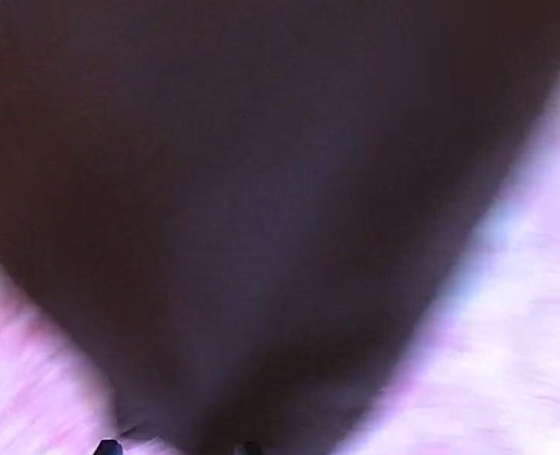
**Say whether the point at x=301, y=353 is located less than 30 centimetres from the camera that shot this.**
yes

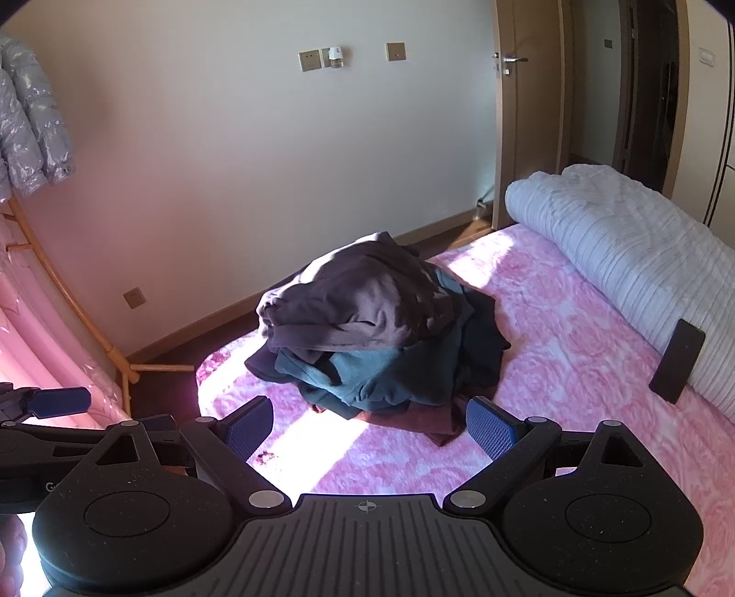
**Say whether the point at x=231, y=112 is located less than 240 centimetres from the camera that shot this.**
yes

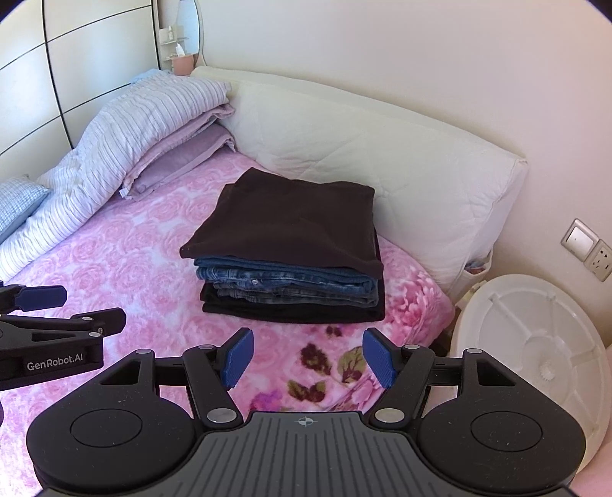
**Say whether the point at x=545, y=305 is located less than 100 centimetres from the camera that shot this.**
yes

